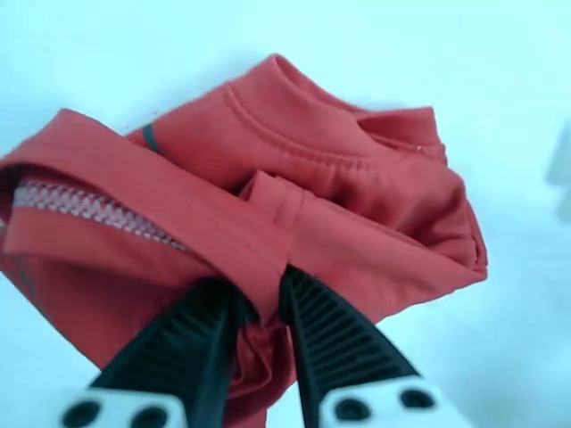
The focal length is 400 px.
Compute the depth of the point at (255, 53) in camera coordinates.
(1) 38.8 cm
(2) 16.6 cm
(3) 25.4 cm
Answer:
(2)
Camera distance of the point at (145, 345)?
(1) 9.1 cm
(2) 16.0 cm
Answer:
(1)
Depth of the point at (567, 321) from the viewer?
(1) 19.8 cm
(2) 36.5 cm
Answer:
(1)
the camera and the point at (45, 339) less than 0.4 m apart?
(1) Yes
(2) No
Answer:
(1)
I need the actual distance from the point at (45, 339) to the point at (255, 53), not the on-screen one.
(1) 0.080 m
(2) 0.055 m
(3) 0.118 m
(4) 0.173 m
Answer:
(4)
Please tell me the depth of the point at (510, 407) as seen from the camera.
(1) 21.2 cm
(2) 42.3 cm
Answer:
(1)
